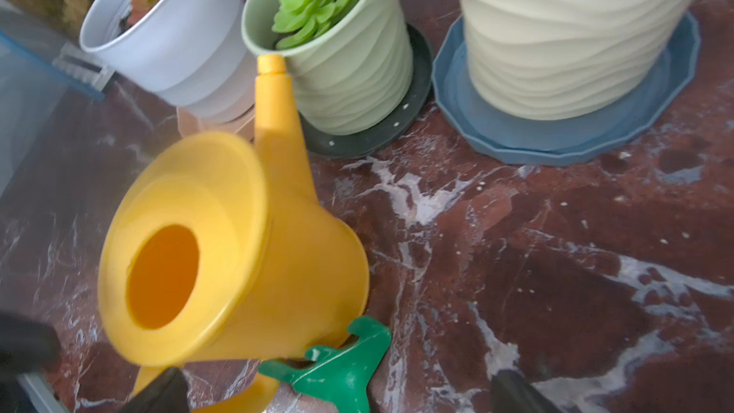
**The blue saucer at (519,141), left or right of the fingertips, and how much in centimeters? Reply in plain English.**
It comes to 11.4 centimetres right.

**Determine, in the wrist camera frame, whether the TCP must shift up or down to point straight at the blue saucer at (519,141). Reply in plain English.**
The answer is up.

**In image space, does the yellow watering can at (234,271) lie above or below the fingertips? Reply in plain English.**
The yellow watering can at (234,271) appears above the fingertips in the frame.

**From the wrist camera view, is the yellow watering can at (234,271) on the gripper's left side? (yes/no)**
yes

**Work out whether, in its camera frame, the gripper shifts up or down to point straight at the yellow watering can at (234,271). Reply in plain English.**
Go up to aim at the yellow watering can at (234,271).

